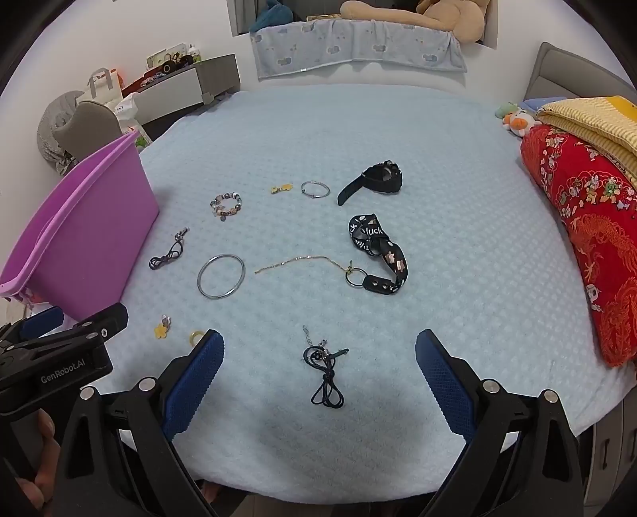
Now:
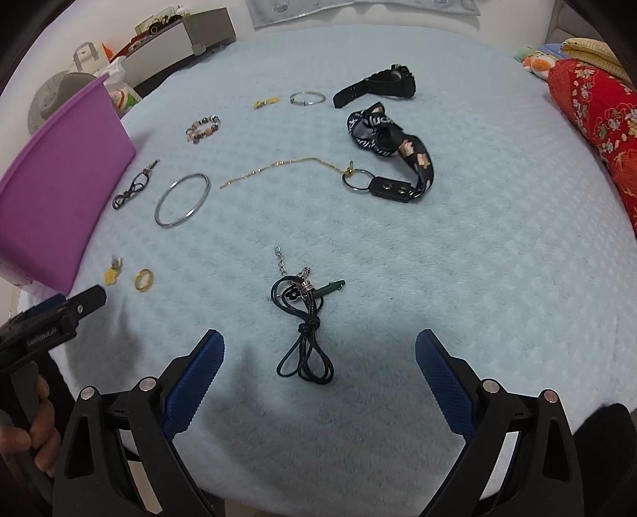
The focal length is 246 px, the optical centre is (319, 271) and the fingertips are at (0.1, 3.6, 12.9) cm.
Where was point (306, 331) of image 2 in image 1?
[327, 378]
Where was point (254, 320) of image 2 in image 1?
[292, 373]
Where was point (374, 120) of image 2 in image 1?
[369, 231]
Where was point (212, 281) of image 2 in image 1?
[260, 347]
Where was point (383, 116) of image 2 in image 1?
[376, 228]
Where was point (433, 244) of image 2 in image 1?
[403, 325]
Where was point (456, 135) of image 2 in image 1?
[430, 229]
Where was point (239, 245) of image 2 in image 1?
[277, 323]
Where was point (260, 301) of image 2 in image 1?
[296, 361]
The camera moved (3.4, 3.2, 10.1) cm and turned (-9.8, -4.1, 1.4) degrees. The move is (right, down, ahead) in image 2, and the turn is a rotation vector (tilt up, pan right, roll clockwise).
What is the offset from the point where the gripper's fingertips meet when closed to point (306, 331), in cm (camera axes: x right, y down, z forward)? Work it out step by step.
In image 1: (327, 378)
Lens distortion: small
With the camera's turn undone = (327, 378) rotated by (9.8, 4.1, -1.4) degrees = (346, 331)
Disparity in x = 346 - 306 = 40 px
Pixels from centre = 346 - 319 = 27 px
Depth = (focal length * move right - pixels from centre * move ahead) / disparity = (246 * 3.4 - 27 * 10.1) / 40 = (836.4 - 272.7) / 40 = 563.7 / 40 = 14.1 cm
Right of the camera = (x - centre x) * depth / focal length = (306 - 319) * 14.1 / 246 = -0.7 cm
Down from the camera = (y - centre y) * depth / focal length = (331 - 271) * 14.1 / 246 = 3.4 cm
Offset = (right, down, depth) - fingertips = (-0.7, 3.4, 14.1) - (0.1, 3.6, 12.9) = (-0.8, -0.2, 1.2) cm
If I closed now, would that point be between the fingertips? maybe
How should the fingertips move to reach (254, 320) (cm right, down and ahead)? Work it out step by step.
In image 1: (292, 373)
Lens distortion: small
With the camera's turn undone = (292, 373) rotated by (9.8, 4.1, -1.4) degrees = (313, 327)
Disparity in x = 313 - 254 = 59 px
Pixels from centre = 313 - 319 = -6 px
Depth = (focal length * move right - pixels from centre * move ahead) / disparity = (246 * 3.4 - (-6) * 10.1) / 59 = (836.4 - (-60.6)) / 59 = 897 / 59 = 15.2 cm
Right of the camera ≈ -4.2 cm
Down from the camera ≈ 3.2 cm
Offset = (right, down, depth) - fingertips = (-4.2, 3.2, 15.2) - (0.1, 3.6, 12.9) = (-4.3, -0.4, 2.3) cm
If I closed now, would that point be between the fingertips? no
